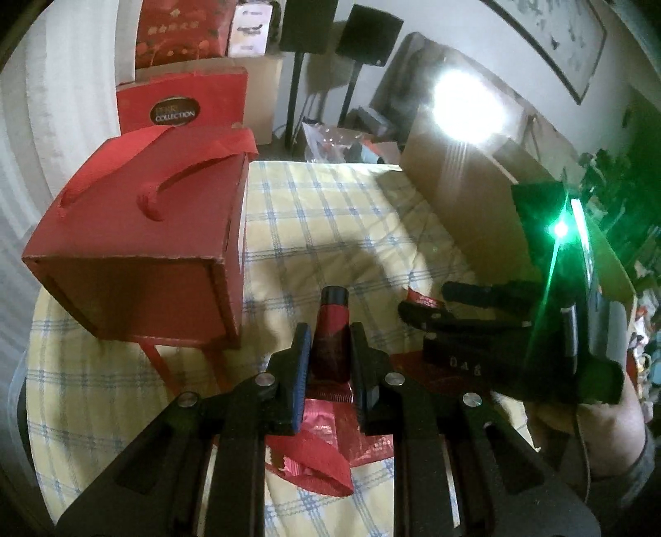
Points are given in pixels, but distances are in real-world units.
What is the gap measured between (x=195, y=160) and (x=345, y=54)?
891mm

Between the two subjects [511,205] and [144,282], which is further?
[511,205]

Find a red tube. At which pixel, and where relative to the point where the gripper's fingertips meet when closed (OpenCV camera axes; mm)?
(330,338), offset (1, -2, -16)

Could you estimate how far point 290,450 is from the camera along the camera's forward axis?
11.8 centimetres

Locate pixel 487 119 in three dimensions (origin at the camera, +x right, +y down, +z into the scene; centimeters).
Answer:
(66.7, -61.7, 78.4)

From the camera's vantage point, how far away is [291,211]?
0.25 meters

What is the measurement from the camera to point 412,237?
0.893 feet

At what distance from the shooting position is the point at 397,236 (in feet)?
0.88

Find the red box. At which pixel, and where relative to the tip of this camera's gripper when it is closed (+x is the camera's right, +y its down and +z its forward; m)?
(136, 248), offset (-0.073, -0.042, -0.053)

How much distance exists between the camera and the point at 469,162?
0.785ft

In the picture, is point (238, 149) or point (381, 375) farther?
point (238, 149)

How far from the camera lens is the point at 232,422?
5.7cm

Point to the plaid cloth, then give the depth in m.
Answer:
(330, 215), 0.262 m

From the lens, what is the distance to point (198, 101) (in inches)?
16.25

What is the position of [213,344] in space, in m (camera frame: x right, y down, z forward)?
(-0.073, 0.050, 0.147)

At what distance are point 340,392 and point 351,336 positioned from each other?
1.05 inches

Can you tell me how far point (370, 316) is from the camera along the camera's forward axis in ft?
0.65

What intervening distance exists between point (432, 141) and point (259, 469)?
363 millimetres

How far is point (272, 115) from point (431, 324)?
0.67 metres

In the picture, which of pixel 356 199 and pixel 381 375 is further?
pixel 356 199
